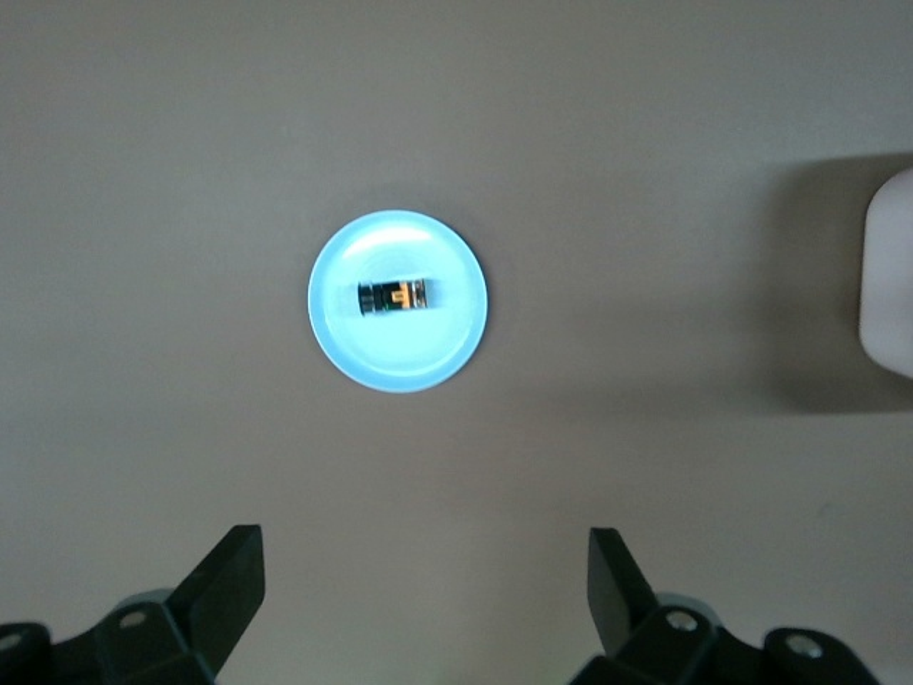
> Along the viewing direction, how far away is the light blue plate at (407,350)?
0.586 metres
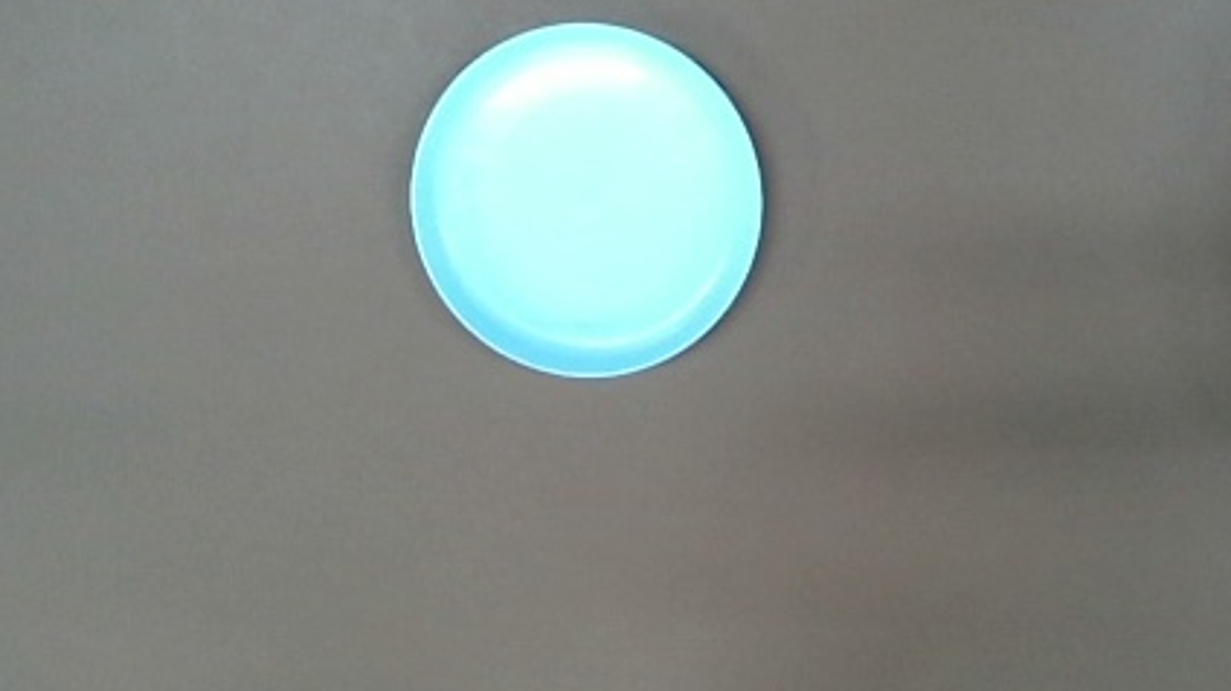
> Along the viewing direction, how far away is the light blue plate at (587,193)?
0.600 metres
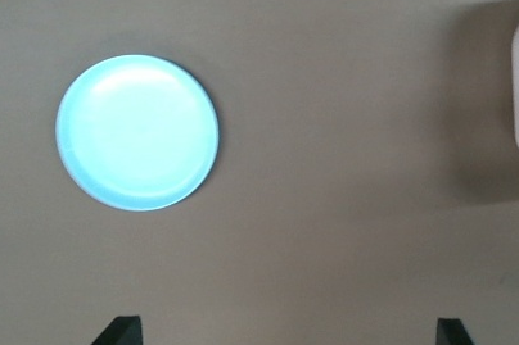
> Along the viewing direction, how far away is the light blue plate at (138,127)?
0.595 metres
